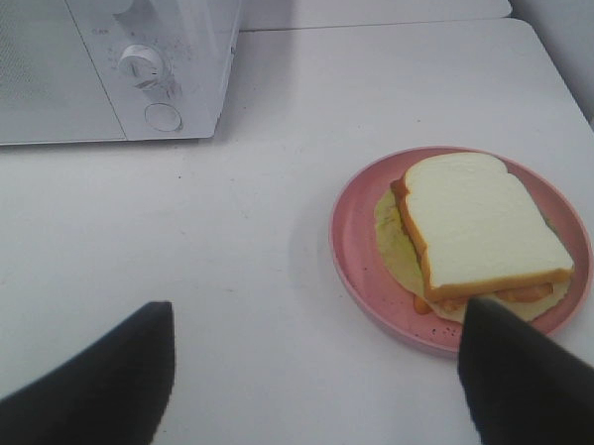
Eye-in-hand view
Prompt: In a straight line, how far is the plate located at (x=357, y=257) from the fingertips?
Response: 31 cm.

